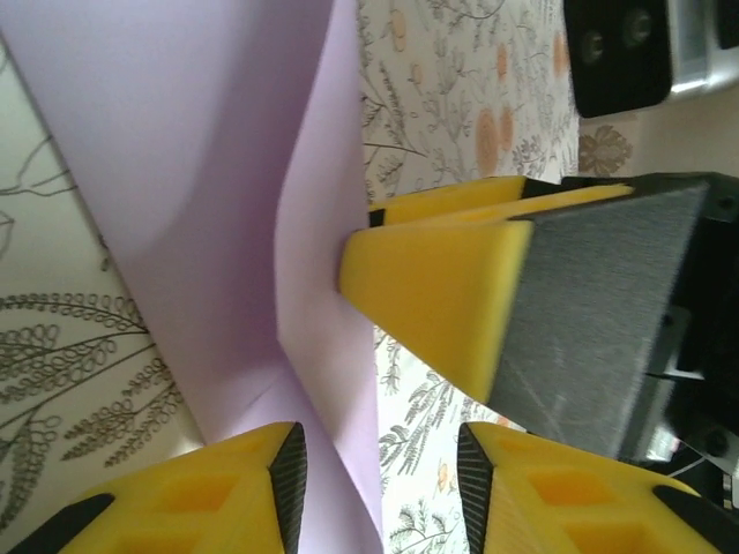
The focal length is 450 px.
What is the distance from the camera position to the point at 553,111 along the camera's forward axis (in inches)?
15.65

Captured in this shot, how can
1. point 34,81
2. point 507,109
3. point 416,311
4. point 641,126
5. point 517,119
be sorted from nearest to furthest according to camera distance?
point 34,81 → point 416,311 → point 507,109 → point 517,119 → point 641,126

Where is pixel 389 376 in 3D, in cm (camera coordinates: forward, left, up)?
(17.2, -0.6, -3.8)

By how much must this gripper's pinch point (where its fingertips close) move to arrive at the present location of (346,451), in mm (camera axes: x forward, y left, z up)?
(52, 10, -22)

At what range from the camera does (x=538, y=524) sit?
0.056 meters

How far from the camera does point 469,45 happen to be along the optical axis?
21.6cm

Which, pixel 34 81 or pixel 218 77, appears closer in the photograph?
pixel 34 81

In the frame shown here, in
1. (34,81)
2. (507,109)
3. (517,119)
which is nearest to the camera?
(34,81)

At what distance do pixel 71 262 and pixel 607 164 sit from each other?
2.096ft

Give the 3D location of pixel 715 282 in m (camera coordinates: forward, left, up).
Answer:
(0.098, -0.075, -0.001)

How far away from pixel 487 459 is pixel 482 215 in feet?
0.162

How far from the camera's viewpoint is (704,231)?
0.098m

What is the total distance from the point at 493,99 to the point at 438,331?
20.7 cm

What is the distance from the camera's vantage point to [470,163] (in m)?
0.229

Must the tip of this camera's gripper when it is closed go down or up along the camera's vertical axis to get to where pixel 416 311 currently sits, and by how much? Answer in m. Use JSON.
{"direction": "up", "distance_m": 0.028}

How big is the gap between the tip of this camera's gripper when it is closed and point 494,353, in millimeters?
31

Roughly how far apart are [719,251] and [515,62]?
23.2cm

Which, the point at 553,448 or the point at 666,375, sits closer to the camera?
the point at 553,448

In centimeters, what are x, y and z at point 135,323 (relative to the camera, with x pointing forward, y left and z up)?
(8.4, 4.5, -0.9)

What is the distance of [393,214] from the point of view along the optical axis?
0.436 ft

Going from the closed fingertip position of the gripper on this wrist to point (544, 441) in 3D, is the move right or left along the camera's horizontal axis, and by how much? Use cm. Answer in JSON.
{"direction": "right", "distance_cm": 2.8}

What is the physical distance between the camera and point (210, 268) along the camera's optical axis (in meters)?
0.097

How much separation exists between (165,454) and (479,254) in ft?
0.244

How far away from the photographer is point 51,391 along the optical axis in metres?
0.072

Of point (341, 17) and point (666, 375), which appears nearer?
point (666, 375)

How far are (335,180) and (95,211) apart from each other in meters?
0.064

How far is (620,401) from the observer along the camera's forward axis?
3.61 inches
